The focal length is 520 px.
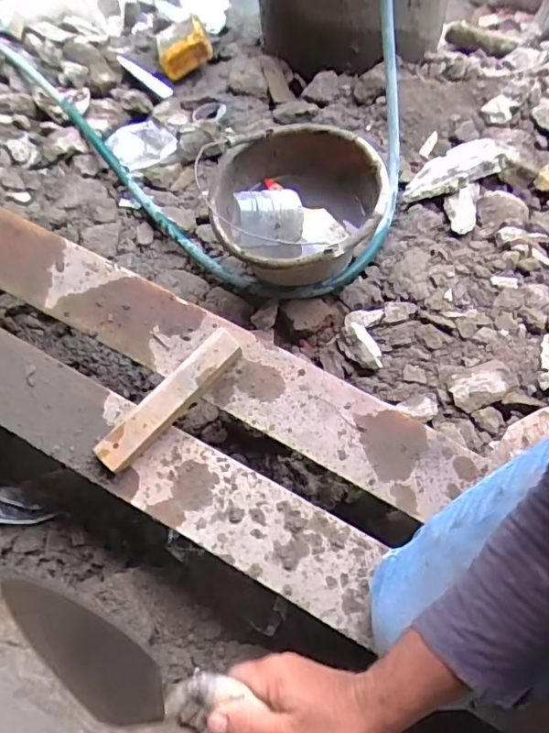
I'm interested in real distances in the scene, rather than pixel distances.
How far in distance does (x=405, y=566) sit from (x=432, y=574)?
0.139 ft

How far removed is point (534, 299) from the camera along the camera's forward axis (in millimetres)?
884

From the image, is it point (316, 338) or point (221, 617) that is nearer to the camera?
point (221, 617)

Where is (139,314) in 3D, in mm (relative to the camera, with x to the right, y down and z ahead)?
(-186, -71, 725)

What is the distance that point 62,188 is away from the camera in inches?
41.19

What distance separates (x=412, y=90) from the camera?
1.168 meters

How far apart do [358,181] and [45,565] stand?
2.617 feet

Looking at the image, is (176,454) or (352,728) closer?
(352,728)

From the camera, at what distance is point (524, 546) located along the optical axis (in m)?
0.386

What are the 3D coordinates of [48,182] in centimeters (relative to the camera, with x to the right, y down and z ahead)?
(-45.0, -36.6, 104.7)

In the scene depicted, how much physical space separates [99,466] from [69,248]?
31.3cm

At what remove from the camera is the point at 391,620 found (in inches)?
20.17

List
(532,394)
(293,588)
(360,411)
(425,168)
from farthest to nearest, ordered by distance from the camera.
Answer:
(425,168), (532,394), (360,411), (293,588)

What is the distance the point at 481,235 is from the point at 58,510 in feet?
2.970

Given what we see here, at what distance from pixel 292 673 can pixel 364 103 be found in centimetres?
117.2

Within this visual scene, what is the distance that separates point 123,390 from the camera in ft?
2.938

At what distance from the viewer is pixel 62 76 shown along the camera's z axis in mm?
1227

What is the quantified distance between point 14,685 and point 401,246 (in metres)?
0.874

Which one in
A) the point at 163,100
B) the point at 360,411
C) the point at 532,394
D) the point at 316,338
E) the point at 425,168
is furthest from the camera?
the point at 163,100

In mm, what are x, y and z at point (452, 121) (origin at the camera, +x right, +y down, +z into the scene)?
(390, -537, 1151)

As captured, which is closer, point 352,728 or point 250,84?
point 352,728

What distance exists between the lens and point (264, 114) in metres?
1.273

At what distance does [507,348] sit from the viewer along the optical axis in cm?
84.1
